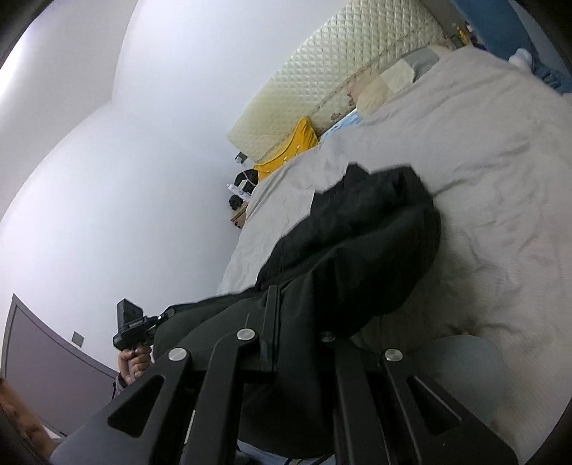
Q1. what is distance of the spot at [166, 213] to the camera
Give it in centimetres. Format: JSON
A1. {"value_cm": 163.9}

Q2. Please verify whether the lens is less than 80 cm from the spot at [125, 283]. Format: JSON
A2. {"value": false}

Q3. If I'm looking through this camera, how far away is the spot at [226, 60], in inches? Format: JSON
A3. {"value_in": 45.2}

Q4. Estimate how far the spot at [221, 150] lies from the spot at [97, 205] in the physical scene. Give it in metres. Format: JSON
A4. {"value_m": 1.216}

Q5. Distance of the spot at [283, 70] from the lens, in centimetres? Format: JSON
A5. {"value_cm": 109.9}

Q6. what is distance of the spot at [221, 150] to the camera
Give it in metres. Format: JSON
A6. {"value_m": 1.881}

